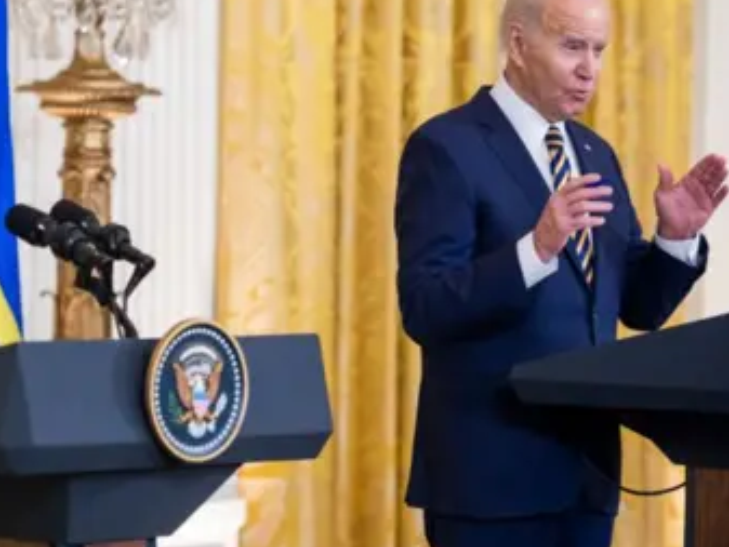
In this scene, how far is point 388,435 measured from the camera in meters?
6.38

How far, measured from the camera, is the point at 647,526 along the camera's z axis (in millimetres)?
7223

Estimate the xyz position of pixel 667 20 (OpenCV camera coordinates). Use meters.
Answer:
(0.99, -0.83, 7.29)

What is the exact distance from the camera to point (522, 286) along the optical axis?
363 cm

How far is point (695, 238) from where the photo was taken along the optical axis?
13.0 feet

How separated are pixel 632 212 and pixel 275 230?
85.0 inches

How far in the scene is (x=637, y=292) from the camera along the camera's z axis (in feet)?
13.4

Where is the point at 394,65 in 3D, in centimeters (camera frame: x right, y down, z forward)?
(9, -60, 643)

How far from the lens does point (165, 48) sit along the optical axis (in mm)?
5902

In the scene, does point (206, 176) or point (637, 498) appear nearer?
point (206, 176)

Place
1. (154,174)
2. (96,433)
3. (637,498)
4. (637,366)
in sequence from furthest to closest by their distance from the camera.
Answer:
1. (637,498)
2. (154,174)
3. (637,366)
4. (96,433)

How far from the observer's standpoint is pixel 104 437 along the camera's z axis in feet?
9.03

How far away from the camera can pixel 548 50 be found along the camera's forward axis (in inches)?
153

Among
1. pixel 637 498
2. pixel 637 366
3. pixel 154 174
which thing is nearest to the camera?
pixel 637 366

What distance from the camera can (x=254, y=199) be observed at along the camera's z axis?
239 inches

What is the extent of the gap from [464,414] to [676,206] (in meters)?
0.53

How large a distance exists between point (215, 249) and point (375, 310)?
0.60 metres

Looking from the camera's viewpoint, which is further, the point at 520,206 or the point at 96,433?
the point at 520,206

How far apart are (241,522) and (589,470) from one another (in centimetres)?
228

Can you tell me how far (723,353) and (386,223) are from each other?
2976mm

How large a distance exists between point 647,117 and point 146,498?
4.59m

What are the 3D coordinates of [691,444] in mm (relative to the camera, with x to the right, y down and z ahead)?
(555, 291, 3775)

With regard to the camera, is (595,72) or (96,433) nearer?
(96,433)
